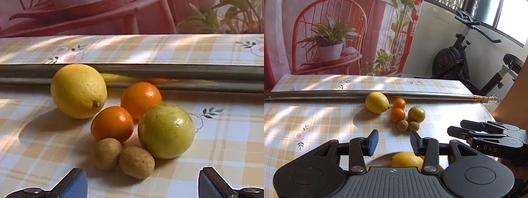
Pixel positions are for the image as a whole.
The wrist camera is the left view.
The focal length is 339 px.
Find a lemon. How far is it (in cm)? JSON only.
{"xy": [79, 90], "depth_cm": 32.6}
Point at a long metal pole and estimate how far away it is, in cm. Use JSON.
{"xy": [203, 76], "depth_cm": 34.1}
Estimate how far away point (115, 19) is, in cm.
76.5
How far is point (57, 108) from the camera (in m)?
0.379
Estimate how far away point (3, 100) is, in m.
0.418
